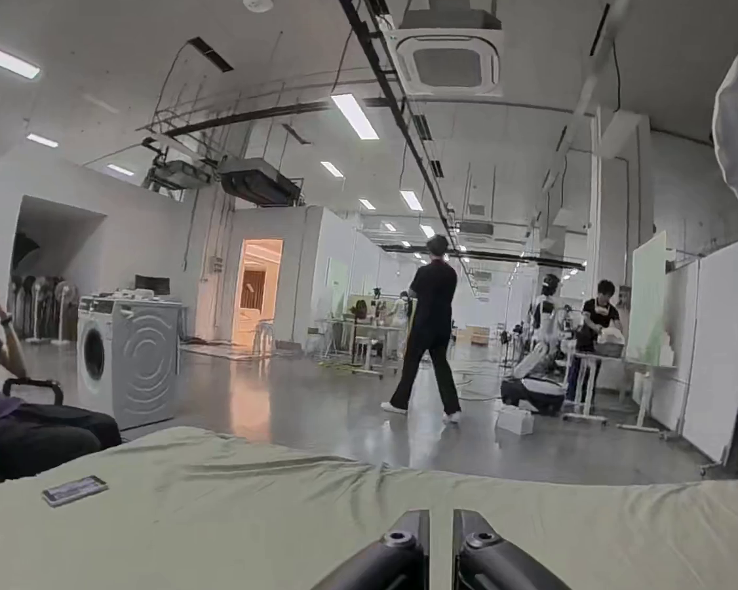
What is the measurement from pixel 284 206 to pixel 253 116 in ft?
8.548

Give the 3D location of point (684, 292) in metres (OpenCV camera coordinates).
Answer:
(3.099, -0.149, 2.818)

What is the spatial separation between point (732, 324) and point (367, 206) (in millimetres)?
7262

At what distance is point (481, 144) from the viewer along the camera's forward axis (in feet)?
22.665

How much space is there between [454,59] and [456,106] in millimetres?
3603

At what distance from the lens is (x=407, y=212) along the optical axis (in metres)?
8.060

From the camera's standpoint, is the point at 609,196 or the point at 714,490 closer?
the point at 714,490

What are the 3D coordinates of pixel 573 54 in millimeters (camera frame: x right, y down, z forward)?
(2629, -3565, 4094)

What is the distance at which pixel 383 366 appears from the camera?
20.158 feet

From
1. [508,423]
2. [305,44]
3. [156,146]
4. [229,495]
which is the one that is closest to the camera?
[229,495]

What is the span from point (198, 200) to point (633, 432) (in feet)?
27.356

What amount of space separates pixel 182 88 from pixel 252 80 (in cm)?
164.6

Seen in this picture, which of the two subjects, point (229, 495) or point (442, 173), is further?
point (442, 173)

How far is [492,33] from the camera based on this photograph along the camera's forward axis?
8.190ft

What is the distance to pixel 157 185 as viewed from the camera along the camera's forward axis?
7.015 meters

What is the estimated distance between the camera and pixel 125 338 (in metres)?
2.090

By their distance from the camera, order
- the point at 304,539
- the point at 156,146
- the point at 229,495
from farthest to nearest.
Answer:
the point at 156,146
the point at 229,495
the point at 304,539

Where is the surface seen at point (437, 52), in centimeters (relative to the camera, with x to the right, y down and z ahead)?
(49.8, -218.6, 289.7)

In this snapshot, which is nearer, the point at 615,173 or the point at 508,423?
the point at 508,423

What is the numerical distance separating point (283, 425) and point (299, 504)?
230.3 cm

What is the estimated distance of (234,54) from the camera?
17.431 ft

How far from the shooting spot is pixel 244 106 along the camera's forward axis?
629.0 centimetres

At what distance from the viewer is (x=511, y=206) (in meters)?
7.757
